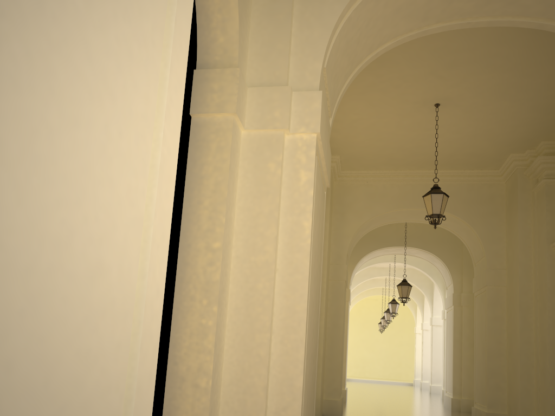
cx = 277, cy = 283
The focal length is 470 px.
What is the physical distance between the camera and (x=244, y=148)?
14.7 ft

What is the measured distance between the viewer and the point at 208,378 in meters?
3.88

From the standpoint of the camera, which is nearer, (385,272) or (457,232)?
(457,232)

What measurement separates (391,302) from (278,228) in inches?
650

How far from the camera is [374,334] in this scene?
126ft

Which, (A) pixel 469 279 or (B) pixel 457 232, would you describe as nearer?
(B) pixel 457 232

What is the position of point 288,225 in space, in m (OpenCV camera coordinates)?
(0.10, -0.54, 4.40)

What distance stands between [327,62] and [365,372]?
35.2 m

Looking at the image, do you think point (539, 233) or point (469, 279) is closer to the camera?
point (539, 233)

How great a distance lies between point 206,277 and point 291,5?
2.83 metres

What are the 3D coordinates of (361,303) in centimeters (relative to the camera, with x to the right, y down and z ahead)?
(688, 159, 3902)

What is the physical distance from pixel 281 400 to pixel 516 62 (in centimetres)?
726

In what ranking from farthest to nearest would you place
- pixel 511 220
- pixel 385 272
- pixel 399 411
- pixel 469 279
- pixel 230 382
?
pixel 385 272 > pixel 469 279 > pixel 399 411 > pixel 511 220 > pixel 230 382

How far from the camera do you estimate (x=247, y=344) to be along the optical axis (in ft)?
13.7

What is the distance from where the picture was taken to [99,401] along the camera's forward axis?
0.91m

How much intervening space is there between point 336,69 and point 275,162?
1.66 metres

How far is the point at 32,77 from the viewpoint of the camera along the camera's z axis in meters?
0.69

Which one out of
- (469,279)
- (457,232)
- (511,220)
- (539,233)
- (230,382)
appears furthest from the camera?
(469,279)

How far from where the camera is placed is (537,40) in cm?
742

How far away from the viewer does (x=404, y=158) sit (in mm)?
11992

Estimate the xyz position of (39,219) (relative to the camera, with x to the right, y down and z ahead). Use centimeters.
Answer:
(-36, -10, 72)

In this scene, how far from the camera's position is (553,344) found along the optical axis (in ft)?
32.9

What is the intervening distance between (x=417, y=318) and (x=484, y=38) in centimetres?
2681
